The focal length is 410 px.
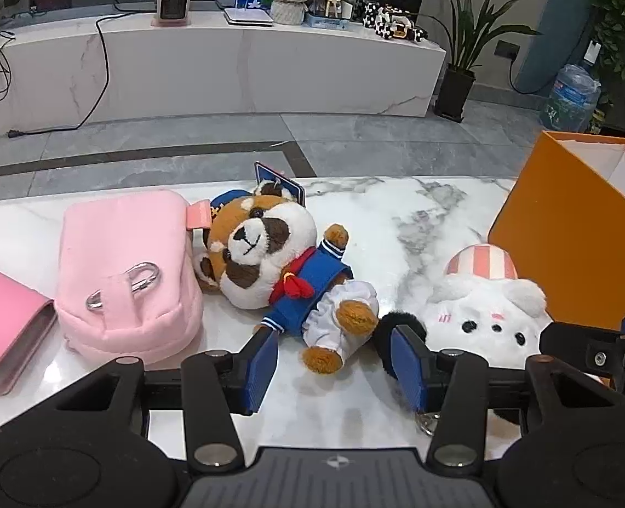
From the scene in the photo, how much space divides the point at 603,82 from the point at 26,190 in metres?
2.712

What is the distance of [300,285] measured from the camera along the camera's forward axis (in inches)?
8.42

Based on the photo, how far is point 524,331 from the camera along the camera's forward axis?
18.9cm

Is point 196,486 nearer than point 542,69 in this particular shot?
Yes

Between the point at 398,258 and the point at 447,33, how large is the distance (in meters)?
1.511

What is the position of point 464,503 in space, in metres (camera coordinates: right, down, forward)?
(0.022, 0.037, 0.050)

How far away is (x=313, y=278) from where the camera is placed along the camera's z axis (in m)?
0.220

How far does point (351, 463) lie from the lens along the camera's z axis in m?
0.061

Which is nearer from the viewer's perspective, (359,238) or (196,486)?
(196,486)

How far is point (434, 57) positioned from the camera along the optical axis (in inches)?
54.48

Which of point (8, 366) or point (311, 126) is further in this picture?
point (311, 126)

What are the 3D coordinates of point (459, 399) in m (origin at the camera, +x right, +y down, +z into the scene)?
(0.030, 0.031, 0.078)

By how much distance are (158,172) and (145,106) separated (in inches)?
12.74

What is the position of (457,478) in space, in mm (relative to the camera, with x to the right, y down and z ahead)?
(22, 36, 55)

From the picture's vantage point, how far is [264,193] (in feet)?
0.841

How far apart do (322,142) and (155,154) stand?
1.712ft

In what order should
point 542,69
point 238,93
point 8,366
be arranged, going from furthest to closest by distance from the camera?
point 542,69, point 238,93, point 8,366

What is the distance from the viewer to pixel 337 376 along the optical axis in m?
0.232

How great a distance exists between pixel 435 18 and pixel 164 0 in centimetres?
114.8

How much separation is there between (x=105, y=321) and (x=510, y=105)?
2.375 meters

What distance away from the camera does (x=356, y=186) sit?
378mm

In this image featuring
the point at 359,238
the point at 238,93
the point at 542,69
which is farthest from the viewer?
the point at 542,69

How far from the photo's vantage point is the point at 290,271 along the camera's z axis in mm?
224
